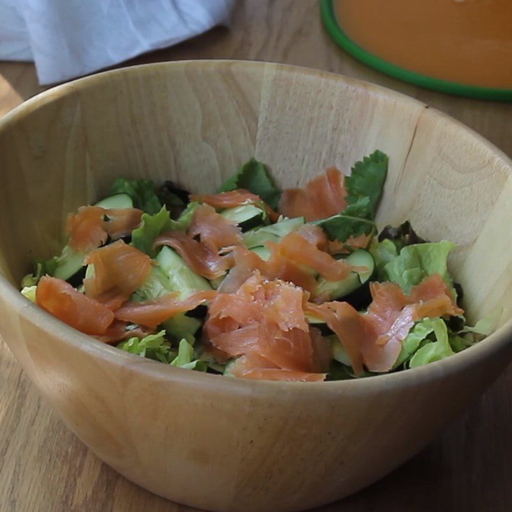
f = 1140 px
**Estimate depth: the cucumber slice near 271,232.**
From the viewpoint of this photo, the cucumber slice near 271,232 is 61.7 cm away.

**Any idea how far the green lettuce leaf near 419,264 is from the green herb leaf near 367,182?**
The vector from the green lettuce leaf near 419,264 to the green herb leaf near 367,182 has a length of 6.1 cm.

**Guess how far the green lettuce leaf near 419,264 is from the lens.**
The camera is separated from the green lettuce leaf near 419,264 by 59.8 cm.

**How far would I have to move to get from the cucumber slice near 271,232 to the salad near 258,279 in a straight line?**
The actual distance between the cucumber slice near 271,232 and the salad near 258,279 is close to 5.8 cm.

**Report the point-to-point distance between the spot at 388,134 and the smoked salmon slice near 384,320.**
The estimated distance from the smoked salmon slice near 384,320 to the spot at 388,134 is 11.9 cm.

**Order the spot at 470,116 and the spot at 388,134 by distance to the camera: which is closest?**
In the depth comparison of the spot at 470,116 and the spot at 388,134, the closer one is the spot at 388,134.

